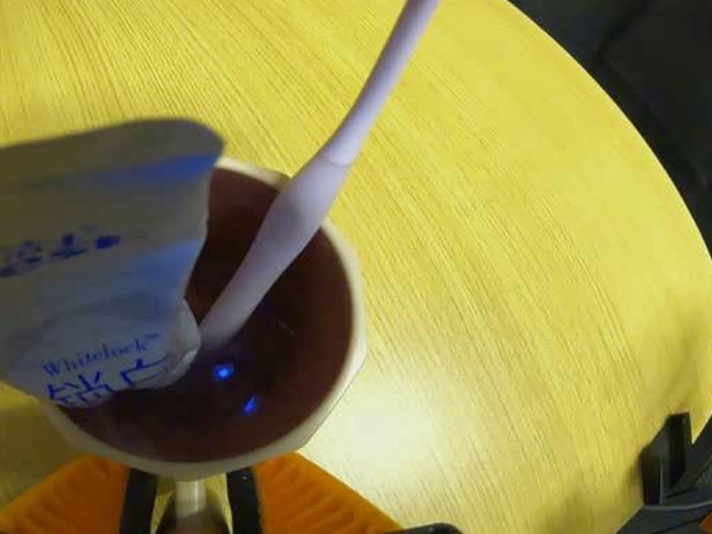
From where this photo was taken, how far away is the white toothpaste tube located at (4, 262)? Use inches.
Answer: 1.5 inches
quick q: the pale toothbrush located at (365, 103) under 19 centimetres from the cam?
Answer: yes
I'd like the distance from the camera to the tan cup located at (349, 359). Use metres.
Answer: 0.100 metres
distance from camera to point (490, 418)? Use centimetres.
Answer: 23.0 centimetres
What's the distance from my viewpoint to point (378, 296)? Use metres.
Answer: 0.227 metres
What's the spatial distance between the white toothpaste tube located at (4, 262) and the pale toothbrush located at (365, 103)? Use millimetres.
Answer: 71 millimetres
